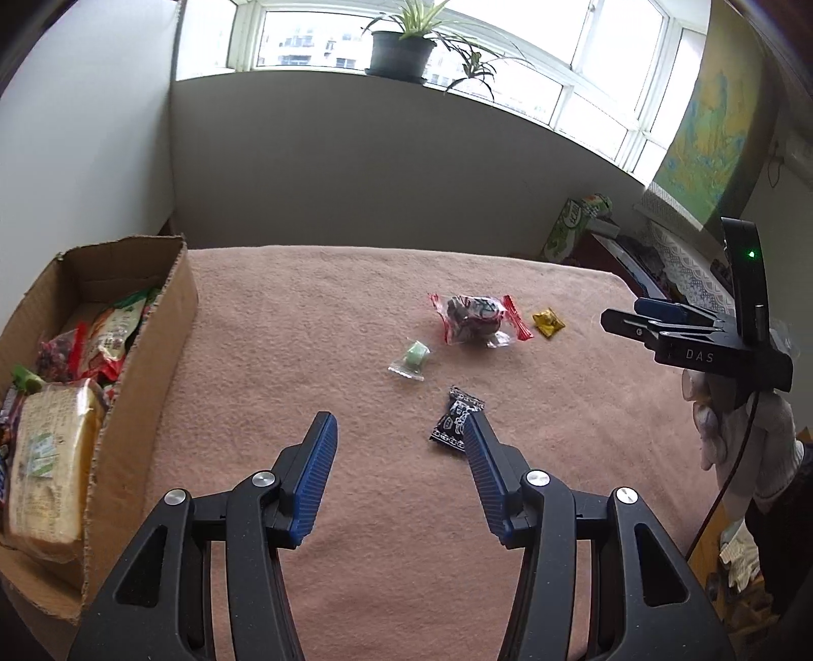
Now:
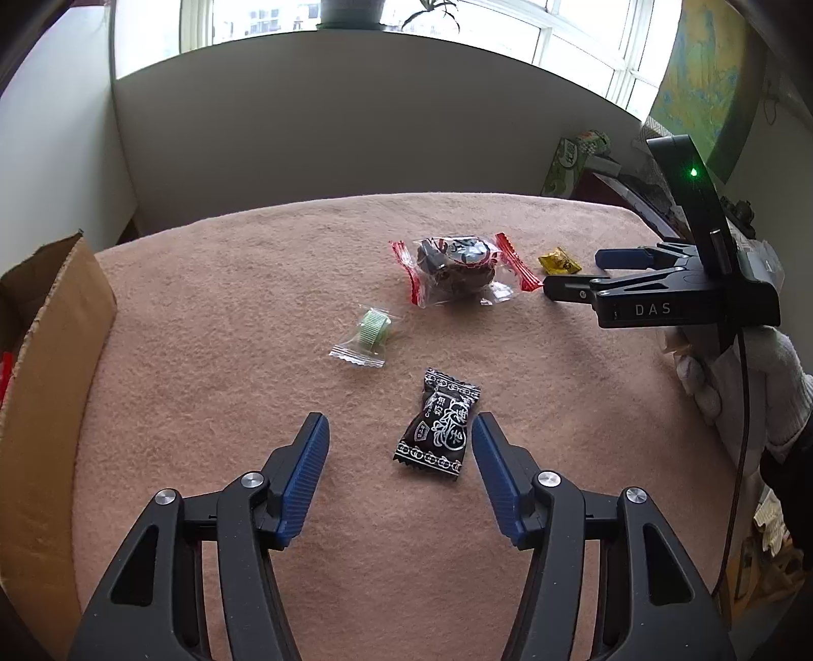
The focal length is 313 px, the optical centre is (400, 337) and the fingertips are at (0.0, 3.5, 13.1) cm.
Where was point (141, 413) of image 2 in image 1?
[233, 394]
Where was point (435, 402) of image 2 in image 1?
[457, 406]
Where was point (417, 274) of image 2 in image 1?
[447, 321]
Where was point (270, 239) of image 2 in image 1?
[334, 275]
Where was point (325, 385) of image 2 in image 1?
[383, 389]
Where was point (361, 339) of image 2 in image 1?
[408, 361]
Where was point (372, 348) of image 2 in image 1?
[415, 368]
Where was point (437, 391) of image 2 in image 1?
[458, 400]
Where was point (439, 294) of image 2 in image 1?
[461, 336]
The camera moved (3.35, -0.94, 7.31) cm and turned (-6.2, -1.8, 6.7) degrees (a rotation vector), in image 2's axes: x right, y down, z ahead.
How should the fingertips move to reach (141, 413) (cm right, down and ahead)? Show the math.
In image 1: (233, 394)
Lens distortion: too large to triangulate
Depth ≈ 11.6 cm
Right of the camera ≈ -13.4 cm
Down from the camera ≈ 3.9 cm
Offset = (right, down, depth) - fingertips = (-13.4, 3.9, 11.6) - (0.0, 3.5, 13.1) = (-13.4, 0.4, -1.5) cm
Between the fingers? no
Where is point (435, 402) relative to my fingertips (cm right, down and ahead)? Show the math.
In image 1: (457, 406)
Lens distortion: small
Without the rotation = (457, 406) rotated by (6.2, 1.8, -6.7) degrees = (472, 364)
Parallax in y = 364 - 402 = -38 px
Pixels from centre = 364 - 337 = 27 px
Depth = (focal length × move down - pixels from centre × move ahead) / parallax = (313 × (-0.94) - 27 × 7.31) / (-38) = (-294.22 - 197.37) / (-38) = -491.59 / (-38) = 12.9 cm
Right of the camera = (x - centre x) × depth / focal length = (435 - 400) × 12.9 / 313 = 1.4 cm
Down from the camera = (y - centre y) × depth / focal length = (402 - 337) × 12.9 / 313 = 2.7 cm
Offset = (right, down, depth) - fingertips = (1.4, 2.7, 12.9) - (0.0, 3.5, 13.1) = (1.4, -0.8, -0.2) cm
Between the fingers? yes
